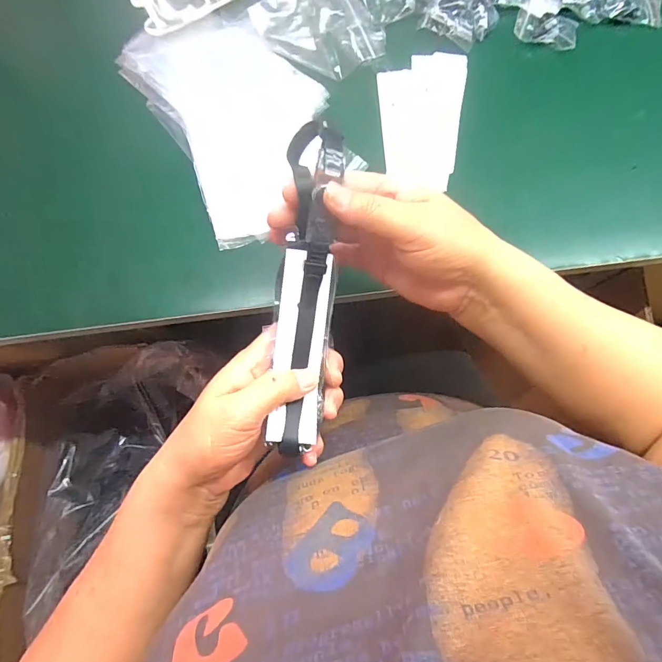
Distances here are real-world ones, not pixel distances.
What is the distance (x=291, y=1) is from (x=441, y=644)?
0.513 metres

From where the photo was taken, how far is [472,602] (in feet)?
0.533

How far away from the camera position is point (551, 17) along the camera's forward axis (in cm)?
41.7

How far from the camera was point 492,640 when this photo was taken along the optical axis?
147 mm

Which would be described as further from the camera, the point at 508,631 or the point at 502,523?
the point at 502,523

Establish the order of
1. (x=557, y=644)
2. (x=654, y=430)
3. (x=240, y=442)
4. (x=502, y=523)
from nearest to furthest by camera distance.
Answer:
(x=557, y=644), (x=502, y=523), (x=240, y=442), (x=654, y=430)

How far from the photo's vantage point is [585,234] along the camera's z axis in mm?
380

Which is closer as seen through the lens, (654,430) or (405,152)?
(654,430)

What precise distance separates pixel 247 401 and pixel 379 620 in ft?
0.445

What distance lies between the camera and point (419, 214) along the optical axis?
252mm

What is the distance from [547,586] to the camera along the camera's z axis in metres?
0.158

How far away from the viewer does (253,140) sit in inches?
15.92

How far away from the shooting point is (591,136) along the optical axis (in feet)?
1.335

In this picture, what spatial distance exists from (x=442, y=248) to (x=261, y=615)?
221 mm

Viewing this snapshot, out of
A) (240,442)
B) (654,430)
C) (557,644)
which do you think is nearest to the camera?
(557,644)

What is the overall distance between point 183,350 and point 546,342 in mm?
599

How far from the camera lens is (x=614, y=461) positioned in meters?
0.216

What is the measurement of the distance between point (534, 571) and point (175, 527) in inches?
8.71

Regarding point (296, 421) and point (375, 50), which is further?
point (375, 50)

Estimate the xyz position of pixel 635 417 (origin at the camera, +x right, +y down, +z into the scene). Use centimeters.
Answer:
(21.9, 6.2, 29.0)

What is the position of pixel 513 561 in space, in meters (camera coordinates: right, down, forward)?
(0.078, 0.099, 0.174)

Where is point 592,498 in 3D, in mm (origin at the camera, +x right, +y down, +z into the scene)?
(121, 77, 187)

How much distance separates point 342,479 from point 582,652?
0.146 m
